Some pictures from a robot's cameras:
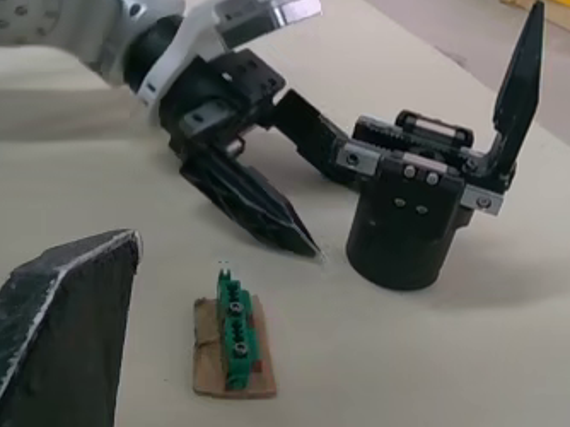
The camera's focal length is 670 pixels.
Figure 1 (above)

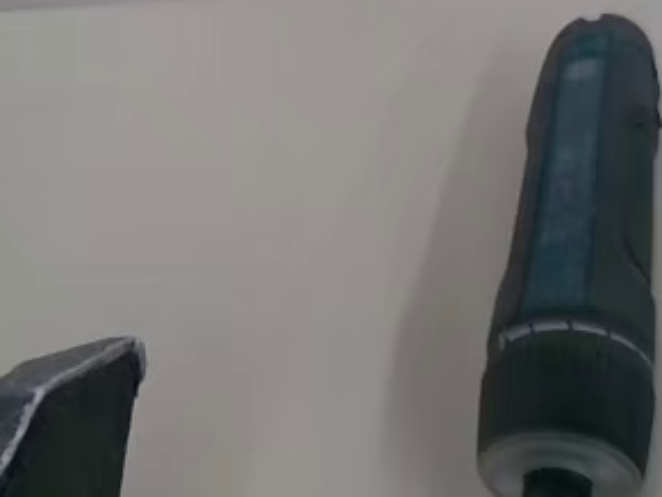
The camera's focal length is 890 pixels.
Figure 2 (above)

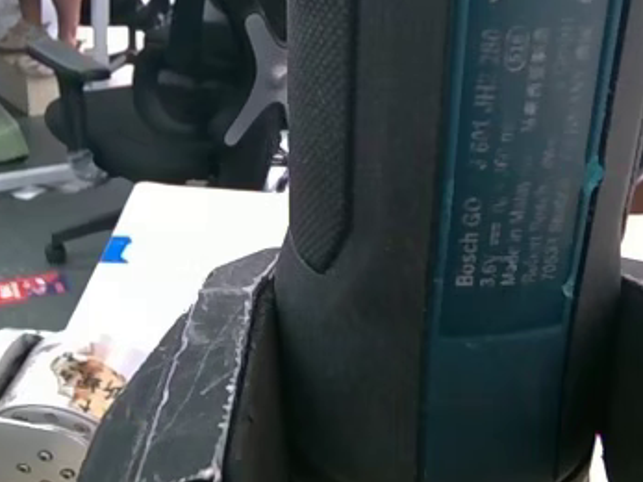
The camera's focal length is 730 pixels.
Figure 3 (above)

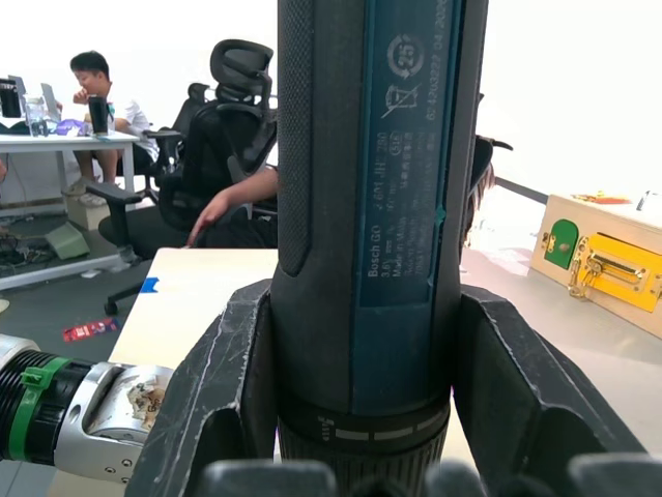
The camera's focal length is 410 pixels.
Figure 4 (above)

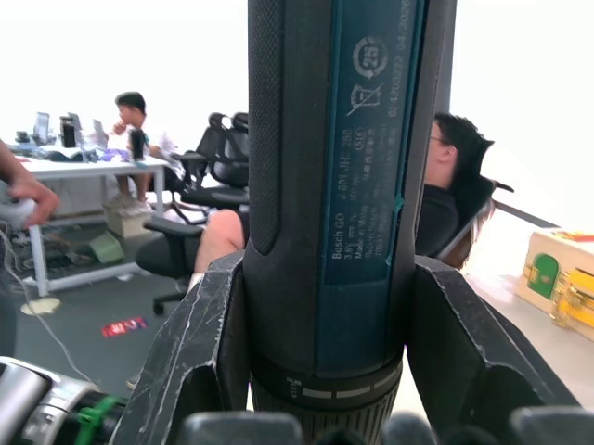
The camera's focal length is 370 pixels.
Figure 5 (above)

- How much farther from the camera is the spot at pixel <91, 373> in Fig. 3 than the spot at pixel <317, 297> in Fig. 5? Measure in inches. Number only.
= 10.9
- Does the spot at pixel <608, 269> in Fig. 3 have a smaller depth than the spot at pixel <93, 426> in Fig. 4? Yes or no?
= Yes
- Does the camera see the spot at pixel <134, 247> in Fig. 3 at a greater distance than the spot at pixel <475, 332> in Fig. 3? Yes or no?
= Yes
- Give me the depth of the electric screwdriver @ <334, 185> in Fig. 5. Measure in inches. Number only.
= 2.4
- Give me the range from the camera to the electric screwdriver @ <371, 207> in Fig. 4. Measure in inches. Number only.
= 2.5
